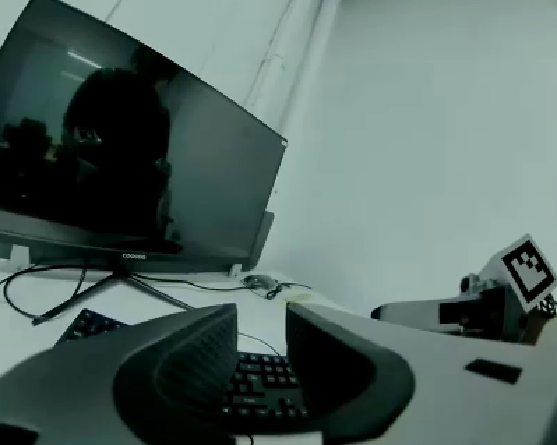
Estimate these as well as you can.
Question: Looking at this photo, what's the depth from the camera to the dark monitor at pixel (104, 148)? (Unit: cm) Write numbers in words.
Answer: twenty-five centimetres

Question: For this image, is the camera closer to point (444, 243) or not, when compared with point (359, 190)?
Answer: yes

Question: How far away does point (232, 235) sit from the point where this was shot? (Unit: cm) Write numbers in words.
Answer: fifty-one centimetres

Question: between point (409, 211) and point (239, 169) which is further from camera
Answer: point (409, 211)

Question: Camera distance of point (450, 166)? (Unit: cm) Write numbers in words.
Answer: sixty-five centimetres

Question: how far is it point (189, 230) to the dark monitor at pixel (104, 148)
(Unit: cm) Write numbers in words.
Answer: twenty-three centimetres

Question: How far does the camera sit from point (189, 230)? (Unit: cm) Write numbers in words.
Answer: forty-two centimetres

